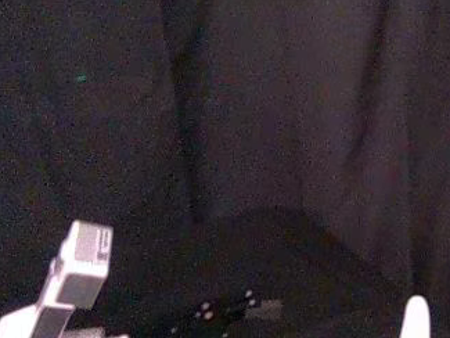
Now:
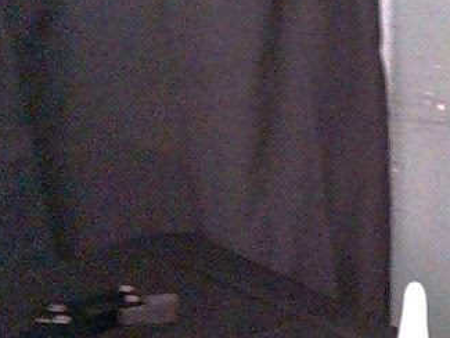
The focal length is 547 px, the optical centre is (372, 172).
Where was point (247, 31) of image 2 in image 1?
[352, 46]
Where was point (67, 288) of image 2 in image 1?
[198, 251]
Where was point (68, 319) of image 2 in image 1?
[212, 314]
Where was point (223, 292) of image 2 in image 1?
[314, 272]
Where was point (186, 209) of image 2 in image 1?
[291, 190]
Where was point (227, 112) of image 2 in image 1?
[331, 114]
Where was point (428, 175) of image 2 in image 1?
out of view
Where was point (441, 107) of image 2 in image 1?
out of view
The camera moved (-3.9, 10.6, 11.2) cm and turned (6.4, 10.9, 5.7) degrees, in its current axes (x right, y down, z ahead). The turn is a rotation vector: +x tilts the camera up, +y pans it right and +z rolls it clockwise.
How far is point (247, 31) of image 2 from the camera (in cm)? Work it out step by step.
Match in image 1: (352, 46)
Lens distortion: small
Without the rotation = (352, 46) rotated by (-6.4, -10.9, -5.7) degrees = (238, 114)
Parallax in y = 114 - 31 = 83 px
Pixels from centre = 114 - 172 = -58 px
Depth = (focal length × move down - pixels from centre × move ahead) / parallax = (547 × 10.6 - (-58) × 11.2) / 83 = (5798.2 - (-649.6)) / 83 = 6447.8 / 83 = 77.7 cm
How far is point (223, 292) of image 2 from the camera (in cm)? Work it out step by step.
Match in image 1: (314, 272)
Lens distortion: small
Without the rotation = (314, 272) rotated by (-6.4, -10.9, -5.7) degrees = (216, 353)
Parallax in y = 353 - 292 = 61 px
Pixels from centre = 353 - 172 = 181 px
Depth = (focal length × move down - pixels from centre × move ahead) / parallax = (547 × 10.6 - 181 × 11.2) / 61 = (5798.2 - 2027.2) / 61 = 3771 / 61 = 61.8 cm
